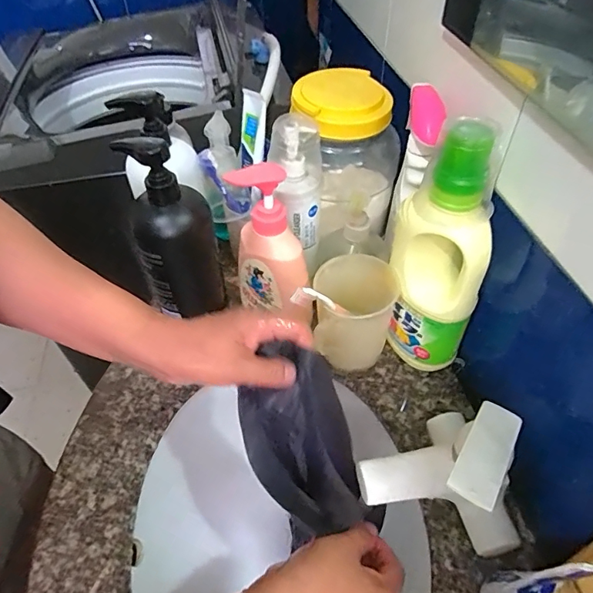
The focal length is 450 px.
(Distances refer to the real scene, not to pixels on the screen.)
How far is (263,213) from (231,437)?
28.9 centimetres

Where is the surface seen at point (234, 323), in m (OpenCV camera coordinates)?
(-0.050, 0.021, 0.358)

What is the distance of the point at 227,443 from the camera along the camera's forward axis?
0.560 metres

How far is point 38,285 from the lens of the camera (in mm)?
333

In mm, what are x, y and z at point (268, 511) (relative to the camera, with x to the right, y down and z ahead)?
(-35, 266, 554)

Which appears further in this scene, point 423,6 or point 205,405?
point 423,6

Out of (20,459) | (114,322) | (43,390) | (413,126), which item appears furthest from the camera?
(43,390)

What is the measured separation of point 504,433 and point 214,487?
1.101 ft

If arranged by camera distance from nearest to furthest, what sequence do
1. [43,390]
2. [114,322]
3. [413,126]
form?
1. [114,322]
2. [413,126]
3. [43,390]

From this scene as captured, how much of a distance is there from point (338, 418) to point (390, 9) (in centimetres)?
117.6

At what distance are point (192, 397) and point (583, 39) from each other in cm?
108.5

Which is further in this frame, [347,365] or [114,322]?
[347,365]

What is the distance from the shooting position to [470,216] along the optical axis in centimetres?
39.4

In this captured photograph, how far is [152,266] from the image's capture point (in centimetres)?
45.9

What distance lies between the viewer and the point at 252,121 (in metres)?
0.551

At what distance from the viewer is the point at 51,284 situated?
33.7cm

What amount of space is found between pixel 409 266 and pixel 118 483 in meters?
0.361

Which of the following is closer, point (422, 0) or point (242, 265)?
point (242, 265)

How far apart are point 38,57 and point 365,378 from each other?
3.182 ft

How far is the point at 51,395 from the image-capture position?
4.526ft

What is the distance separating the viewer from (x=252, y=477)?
561mm

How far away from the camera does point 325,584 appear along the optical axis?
32.5 centimetres

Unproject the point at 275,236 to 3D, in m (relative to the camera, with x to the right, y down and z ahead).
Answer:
(-0.022, -0.061, 0.456)
